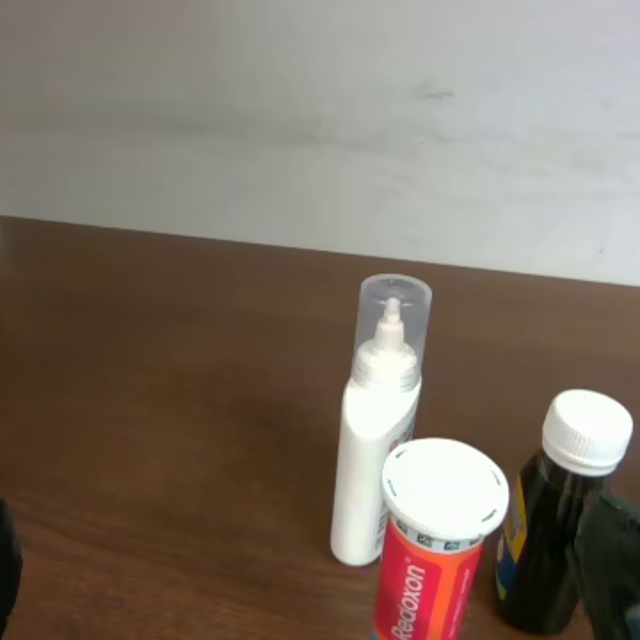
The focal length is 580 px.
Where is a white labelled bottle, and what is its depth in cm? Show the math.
Position in the image: (381, 392)
Endpoints: (342, 414), (412, 426)
Span in the image = √((412 − 342)² + (426 − 414)²) = 71 px
Real span ≈ 3.1 cm
Distance from the camera = focal length × real span / span in the image = 580 × 3.1 / 71 = 25.3 cm
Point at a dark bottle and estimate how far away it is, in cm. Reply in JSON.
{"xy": [587, 432], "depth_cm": 21.3}
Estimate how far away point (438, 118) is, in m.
0.55
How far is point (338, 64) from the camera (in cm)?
54.5
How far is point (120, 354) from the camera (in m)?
0.45
